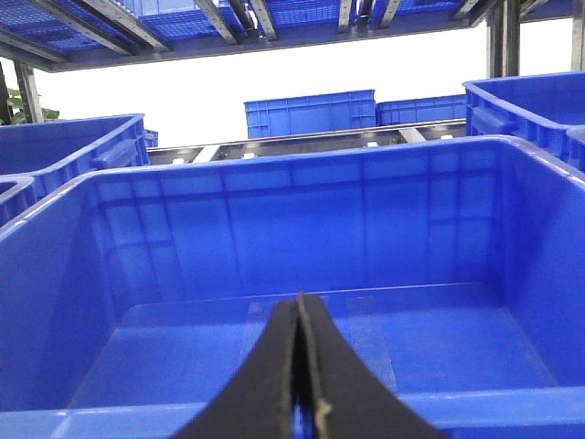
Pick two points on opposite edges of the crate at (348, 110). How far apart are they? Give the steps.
Actual size ≈ 41.9 cm
Edges: (247, 120), (374, 107)
Apparent size = √((374 − 247)² + (120 − 107)²) = 128 px
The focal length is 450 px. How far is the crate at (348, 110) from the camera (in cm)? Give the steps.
Depth = focal length × actual size / apparent size = 450 × 41.9 / 128 = 147.3 cm
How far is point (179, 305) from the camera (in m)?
0.505
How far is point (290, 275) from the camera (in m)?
0.491
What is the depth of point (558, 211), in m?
0.343
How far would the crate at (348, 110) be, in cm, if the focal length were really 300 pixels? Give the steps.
Depth = focal length × actual size / apparent size = 300 × 41.9 / 128 = 98.2 cm
